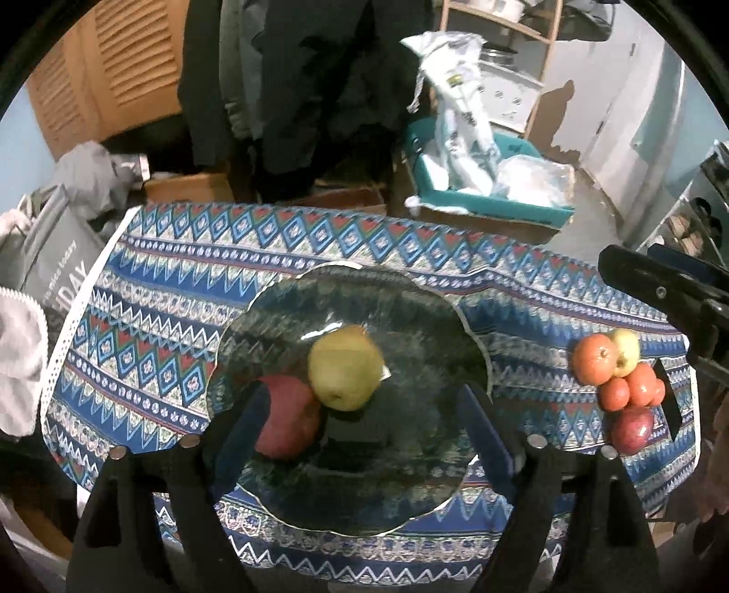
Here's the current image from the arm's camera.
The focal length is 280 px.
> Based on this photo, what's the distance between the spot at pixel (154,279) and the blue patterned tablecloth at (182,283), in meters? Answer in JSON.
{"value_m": 0.053}
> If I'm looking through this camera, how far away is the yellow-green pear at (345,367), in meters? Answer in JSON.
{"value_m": 0.214}
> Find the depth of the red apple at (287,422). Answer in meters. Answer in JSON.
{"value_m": 0.194}
